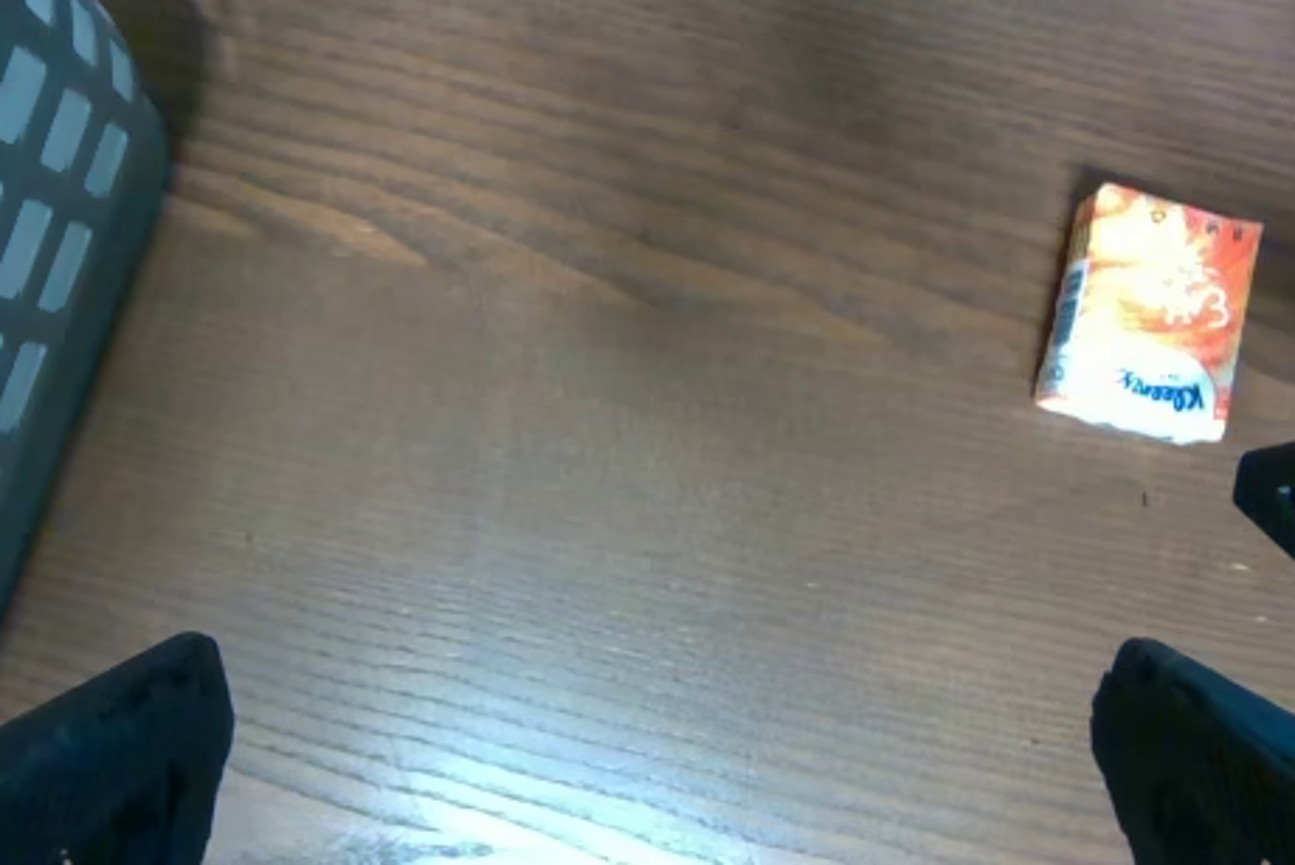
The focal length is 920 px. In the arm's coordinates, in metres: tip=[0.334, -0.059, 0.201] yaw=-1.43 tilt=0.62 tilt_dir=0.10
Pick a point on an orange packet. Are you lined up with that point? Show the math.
Orange packet: at (1152, 297)
Going straight down, the gripper lands at: (632, 574)
Error right in the image: about 0.166 m
Error up in the image: about 0.091 m
Image right, in the arm's axes = (cos(yaw), sin(yaw)) = (cos(-1.43), sin(-1.43)) = (0.140, -0.990)
Image up, in the arm's axes = (-sin(yaw), cos(yaw)) = (0.990, 0.140)
Move = error right * image right + error up * image up = 0.166 * (0.140, -0.990) + 0.091 * (0.990, 0.140) = (0.113, -0.152) m
Target = tip + move = (0.334, -0.059) + (0.113, -0.152) = (0.447, -0.211) m
Length of the move = sqrt(0.113^2 + (-0.152)^2) = 0.189 m
Lined up (within 0.02 m)? 0.189 >= 0.02, so no
